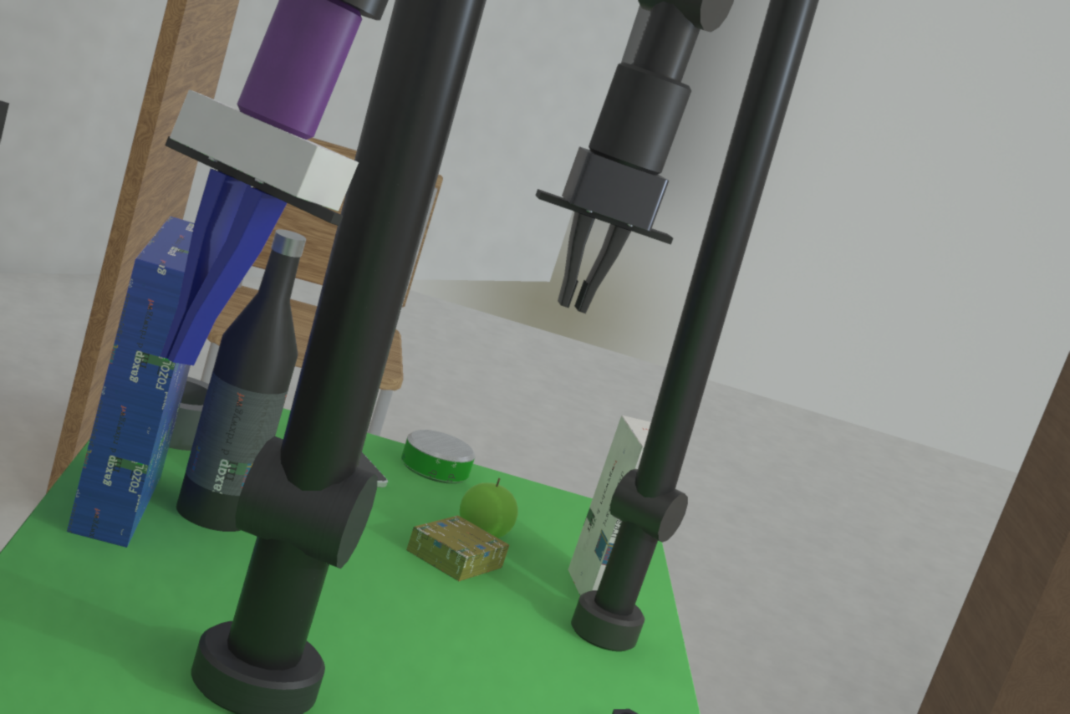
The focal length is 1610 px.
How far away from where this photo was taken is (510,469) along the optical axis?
15.099ft

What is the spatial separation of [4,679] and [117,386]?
31.5cm

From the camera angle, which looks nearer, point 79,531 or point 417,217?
point 417,217

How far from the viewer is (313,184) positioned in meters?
0.834

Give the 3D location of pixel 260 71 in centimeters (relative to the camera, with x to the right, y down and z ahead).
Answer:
(-14.4, -14.9, 84.3)

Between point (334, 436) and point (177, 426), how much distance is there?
567mm

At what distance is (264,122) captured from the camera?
844 mm

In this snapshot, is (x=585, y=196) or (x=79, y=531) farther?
(x=79, y=531)

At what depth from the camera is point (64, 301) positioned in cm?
478.8

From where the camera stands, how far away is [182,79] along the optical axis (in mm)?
3363

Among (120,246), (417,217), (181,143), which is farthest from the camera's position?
(120,246)

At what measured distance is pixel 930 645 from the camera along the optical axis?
4.311m

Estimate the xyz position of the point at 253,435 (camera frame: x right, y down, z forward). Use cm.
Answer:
(-27.4, 7.6, 157.2)

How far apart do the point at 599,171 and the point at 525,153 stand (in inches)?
210.75

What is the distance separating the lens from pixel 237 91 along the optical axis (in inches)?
207.45

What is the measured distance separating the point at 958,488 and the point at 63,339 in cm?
323.8

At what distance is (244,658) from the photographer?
1.295 meters

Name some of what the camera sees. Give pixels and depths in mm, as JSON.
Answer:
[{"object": "can", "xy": [438, 456], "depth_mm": 1896}, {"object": "box", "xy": [457, 548], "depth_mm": 1665}]
